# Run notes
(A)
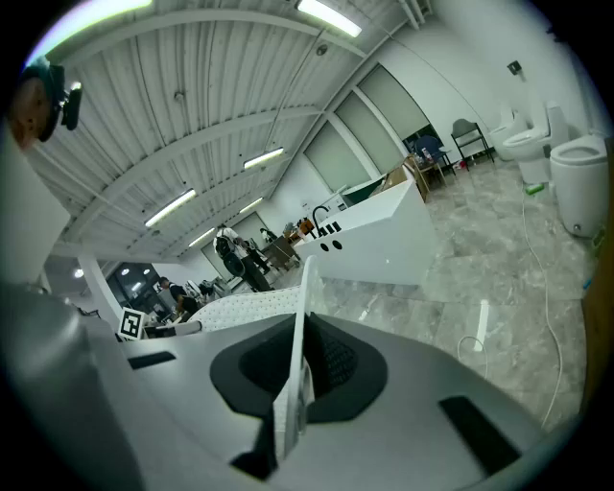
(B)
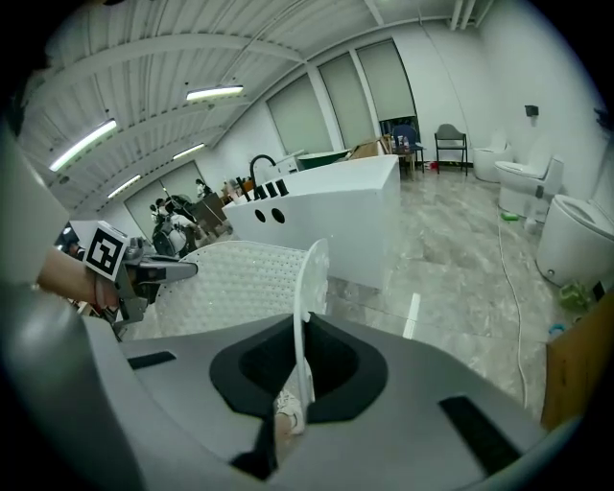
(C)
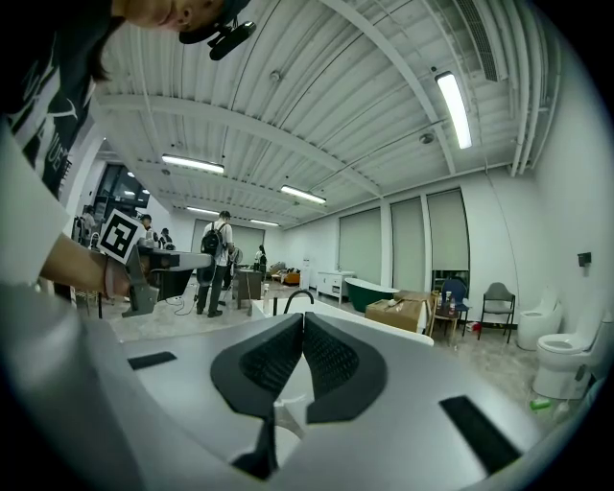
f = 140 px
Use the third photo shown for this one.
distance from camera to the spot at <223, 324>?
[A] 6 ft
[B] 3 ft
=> A
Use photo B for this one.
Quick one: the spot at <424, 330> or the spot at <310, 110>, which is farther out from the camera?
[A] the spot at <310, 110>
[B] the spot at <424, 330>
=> A
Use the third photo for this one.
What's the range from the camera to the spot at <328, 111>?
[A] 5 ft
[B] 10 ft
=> A
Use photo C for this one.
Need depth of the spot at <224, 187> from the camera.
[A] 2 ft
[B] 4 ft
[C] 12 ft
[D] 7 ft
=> C
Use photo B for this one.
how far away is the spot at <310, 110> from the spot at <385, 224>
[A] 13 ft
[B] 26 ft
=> A
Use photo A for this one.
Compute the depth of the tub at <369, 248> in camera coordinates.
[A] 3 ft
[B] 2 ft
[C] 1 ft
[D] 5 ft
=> A
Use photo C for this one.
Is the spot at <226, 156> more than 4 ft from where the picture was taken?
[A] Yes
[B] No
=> A
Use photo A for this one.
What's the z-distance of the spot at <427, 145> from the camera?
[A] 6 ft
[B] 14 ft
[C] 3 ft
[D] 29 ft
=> A
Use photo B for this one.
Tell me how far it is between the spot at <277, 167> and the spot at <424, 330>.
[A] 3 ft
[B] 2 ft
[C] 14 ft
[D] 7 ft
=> C
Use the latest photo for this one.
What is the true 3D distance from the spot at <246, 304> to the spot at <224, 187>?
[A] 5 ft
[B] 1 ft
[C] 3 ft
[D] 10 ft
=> D
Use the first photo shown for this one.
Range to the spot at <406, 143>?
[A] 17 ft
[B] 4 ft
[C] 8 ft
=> C
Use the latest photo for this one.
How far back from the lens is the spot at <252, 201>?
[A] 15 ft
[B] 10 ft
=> A
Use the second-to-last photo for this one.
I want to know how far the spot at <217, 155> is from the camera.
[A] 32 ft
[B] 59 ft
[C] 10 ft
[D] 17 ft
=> D
